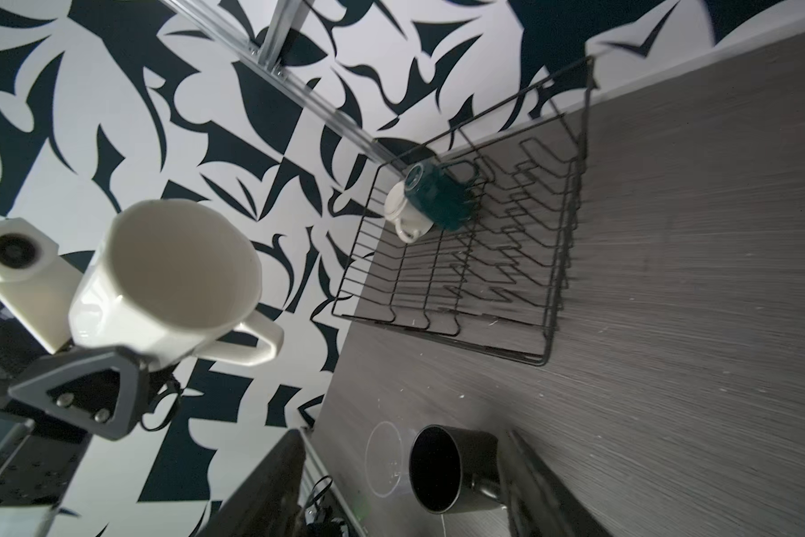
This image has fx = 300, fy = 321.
With pixel x increasing to the right, is the white mug @ (180, 244)'s x-coordinate minus the image centre's x negative or positive?

negative

Which side of the frame, left or right, holds the white mug @ (180, 244)?

left

